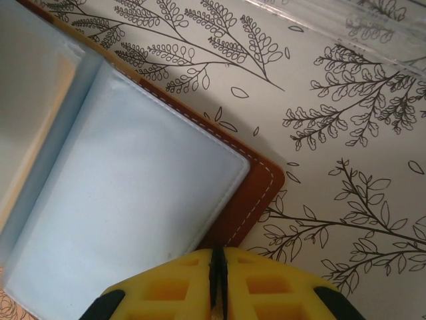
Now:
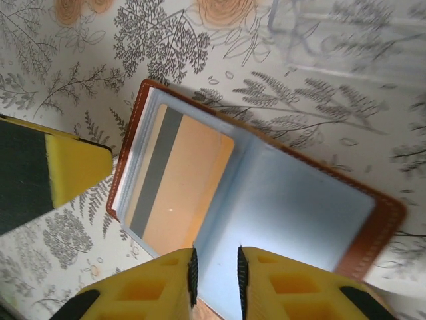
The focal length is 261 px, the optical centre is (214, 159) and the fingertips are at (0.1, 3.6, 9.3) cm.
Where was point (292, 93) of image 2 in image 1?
[181, 14]
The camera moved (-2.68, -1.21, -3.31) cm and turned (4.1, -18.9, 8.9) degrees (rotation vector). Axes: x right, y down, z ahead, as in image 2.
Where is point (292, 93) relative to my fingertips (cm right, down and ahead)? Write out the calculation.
In image 1: (181, 14)
Lens distortion: small
Corrected for the turn = (181, 14) rotated by (-4.1, 18.9, -8.9) degrees = (247, 38)
Parallax in y = 38 - 93 = -55 px
Pixels from centre = 38 - 159 = -121 px
Depth = (focal length * move down - pixels from centre * move ahead) / parallax = (261 * (-1.21) - (-121) * (-3.31)) / (-55) = (-315.81 - 400.51) / (-55) = -716.32 / (-55) = 13.0 cm
Right of the camera = (x - centre x) * depth / focal length = (292 - 214) * 13.0 / 261 = 3.9 cm
Down from the camera = (y - centre y) * depth / focal length = (93 - 159) * 13.0 / 261 = -3.3 cm
Offset = (right, down, depth) - fingertips = (3.9, -3.3, 13.0) - (0.1, 3.6, 9.3) = (3.8, -6.9, 3.7) cm
Is that point where the fingertips would close? no
